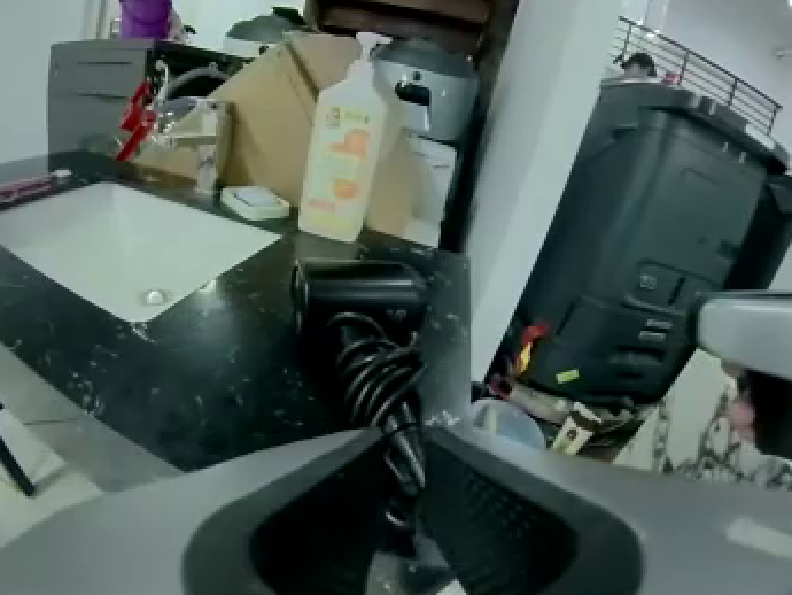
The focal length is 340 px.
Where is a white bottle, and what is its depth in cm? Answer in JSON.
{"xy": [350, 125], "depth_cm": 46.5}
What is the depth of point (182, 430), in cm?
18.7
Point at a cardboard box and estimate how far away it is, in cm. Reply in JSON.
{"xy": [272, 97], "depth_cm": 53.2}
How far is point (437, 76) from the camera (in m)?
1.408
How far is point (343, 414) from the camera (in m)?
0.241
